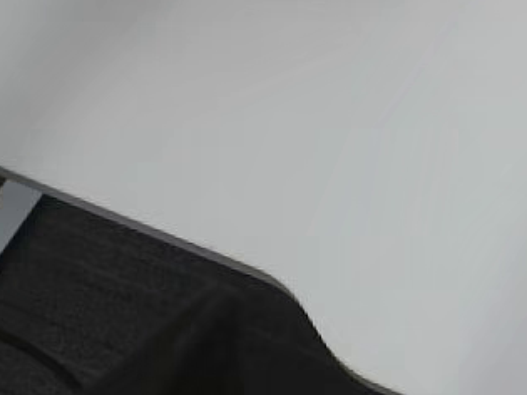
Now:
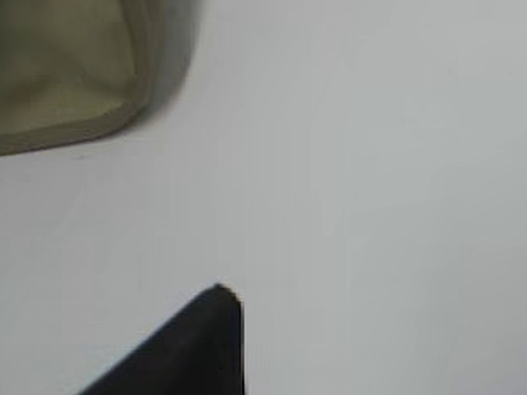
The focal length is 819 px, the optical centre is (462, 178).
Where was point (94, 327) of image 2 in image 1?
[292, 160]
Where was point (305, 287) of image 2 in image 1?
[492, 188]
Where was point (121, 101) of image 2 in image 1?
out of view
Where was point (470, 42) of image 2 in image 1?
out of view
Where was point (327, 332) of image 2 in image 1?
[501, 240]
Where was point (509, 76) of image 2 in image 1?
out of view
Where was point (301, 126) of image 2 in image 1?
out of view
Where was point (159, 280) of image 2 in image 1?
[360, 136]
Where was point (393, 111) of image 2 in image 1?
out of view
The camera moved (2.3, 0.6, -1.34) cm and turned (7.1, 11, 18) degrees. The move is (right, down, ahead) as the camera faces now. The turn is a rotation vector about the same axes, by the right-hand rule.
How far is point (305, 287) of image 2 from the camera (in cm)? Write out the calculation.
In image 1: (492, 188)
Lens distortion: small
With the camera's turn undone = (492, 188) rotated by (-7.1, -11, -18) degrees = (354, 304)
Disparity in x = 354 - 305 = 49 px
Pixels from centre = 354 - 462 = -108 px
Depth = (focal length * move right - pixels from centre * move ahead) / disparity = (819 * 2.3 - (-108) * (-1.34)) / 49 = (1883.7 - 144.72) / 49 = 1738.98 / 49 = 35.5 cm
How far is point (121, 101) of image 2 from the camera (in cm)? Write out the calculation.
In image 1: out of view, so can't triangulate
Estimated depth ≈ 39.6 cm
